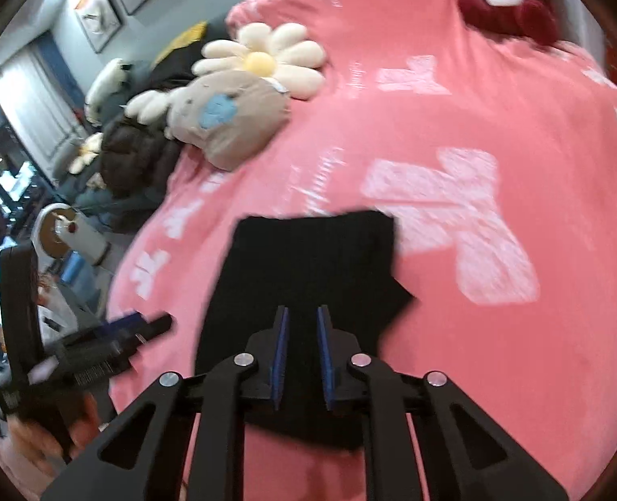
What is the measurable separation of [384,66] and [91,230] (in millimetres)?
1902

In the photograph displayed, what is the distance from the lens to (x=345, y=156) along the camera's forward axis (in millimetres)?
403

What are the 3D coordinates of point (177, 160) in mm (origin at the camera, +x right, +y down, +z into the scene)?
(-412, -284, 670)

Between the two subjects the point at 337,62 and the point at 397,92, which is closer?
the point at 397,92

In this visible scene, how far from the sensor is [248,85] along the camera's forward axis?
1.817 feet

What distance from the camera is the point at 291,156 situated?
47.4cm

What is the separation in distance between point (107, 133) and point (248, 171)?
0.81 meters

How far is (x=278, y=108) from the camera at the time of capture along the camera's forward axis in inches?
21.95

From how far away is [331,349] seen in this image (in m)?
0.09

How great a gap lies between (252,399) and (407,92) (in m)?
0.75

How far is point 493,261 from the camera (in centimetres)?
21.6

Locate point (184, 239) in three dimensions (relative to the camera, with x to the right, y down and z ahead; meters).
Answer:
(-0.261, -0.024, 0.476)

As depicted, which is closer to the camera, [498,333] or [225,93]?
[498,333]

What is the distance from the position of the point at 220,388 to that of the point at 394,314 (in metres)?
0.19

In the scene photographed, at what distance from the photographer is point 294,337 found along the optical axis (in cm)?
23.3

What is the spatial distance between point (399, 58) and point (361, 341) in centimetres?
87.9

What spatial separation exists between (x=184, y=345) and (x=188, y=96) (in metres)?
0.66

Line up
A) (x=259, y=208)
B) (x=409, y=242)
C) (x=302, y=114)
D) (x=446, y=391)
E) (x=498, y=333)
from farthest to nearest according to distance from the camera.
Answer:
(x=302, y=114)
(x=259, y=208)
(x=409, y=242)
(x=498, y=333)
(x=446, y=391)

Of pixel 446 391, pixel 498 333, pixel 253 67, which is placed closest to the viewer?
pixel 446 391

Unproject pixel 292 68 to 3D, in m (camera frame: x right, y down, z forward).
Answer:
(-0.055, -0.660, 0.721)

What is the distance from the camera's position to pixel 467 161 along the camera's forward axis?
1.022 ft

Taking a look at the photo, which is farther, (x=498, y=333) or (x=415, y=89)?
(x=415, y=89)

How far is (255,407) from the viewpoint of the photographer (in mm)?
65
